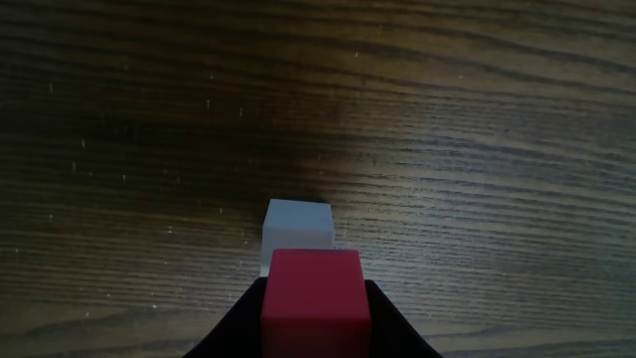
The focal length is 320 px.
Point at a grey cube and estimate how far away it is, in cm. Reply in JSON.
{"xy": [297, 226], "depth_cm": 11.6}
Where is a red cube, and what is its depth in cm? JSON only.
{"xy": [315, 291], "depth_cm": 7.9}
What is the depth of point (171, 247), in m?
0.143
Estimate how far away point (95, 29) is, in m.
0.117
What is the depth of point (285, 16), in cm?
11.7
